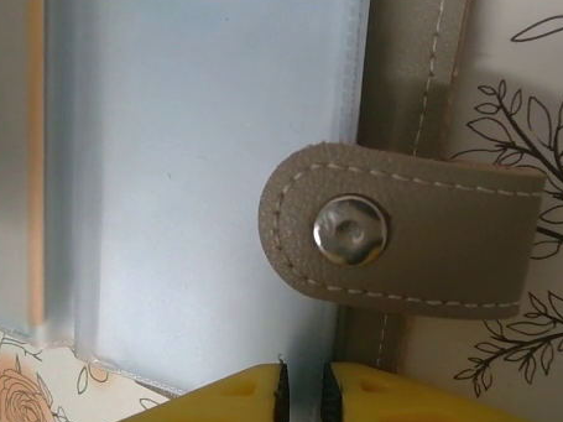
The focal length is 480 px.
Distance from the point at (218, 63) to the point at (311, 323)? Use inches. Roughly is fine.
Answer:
2 in
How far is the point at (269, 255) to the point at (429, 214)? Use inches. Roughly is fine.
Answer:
1 in
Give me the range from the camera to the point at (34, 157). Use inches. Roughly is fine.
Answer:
4 in
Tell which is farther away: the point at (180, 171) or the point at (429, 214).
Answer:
The point at (180, 171)
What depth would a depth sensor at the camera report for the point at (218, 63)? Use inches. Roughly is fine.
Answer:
3 in
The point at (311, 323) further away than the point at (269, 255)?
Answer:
Yes
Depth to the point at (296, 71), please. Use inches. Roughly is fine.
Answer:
3 in
